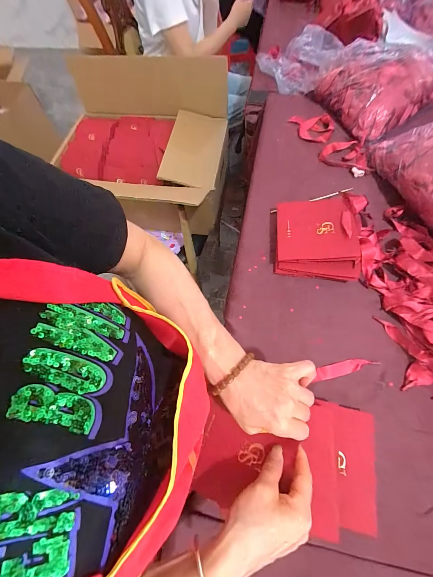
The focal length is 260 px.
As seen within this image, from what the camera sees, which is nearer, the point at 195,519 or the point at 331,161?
the point at 195,519

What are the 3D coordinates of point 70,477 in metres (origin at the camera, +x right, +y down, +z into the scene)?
(-0.080, 0.104, 0.143)

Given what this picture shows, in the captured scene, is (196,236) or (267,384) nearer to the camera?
(267,384)

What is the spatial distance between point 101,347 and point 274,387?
0.182m

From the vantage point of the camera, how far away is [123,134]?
1.105 metres

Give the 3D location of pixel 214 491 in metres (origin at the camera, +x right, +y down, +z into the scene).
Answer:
(-0.002, 0.247, 0.317)

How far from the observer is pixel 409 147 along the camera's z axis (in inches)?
20.84

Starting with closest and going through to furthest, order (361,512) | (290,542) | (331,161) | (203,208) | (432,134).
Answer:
(290,542) → (361,512) → (432,134) → (331,161) → (203,208)

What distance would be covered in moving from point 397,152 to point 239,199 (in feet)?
3.730

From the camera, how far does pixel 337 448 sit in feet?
1.190

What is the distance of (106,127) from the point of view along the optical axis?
109.7 cm

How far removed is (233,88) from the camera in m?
1.365

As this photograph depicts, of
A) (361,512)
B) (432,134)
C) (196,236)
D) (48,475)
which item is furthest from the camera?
(196,236)

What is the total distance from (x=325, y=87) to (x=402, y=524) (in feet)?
3.040

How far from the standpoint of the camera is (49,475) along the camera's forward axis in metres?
0.139

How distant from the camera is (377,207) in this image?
0.563 metres

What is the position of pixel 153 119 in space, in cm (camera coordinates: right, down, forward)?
(-26.5, -71.4, 109.9)

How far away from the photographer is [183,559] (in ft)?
0.795

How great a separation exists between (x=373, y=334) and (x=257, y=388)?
0.293 metres

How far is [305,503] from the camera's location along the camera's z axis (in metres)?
0.244

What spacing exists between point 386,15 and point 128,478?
1.527 metres

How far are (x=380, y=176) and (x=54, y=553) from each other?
0.744 m

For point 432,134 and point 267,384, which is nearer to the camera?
point 267,384
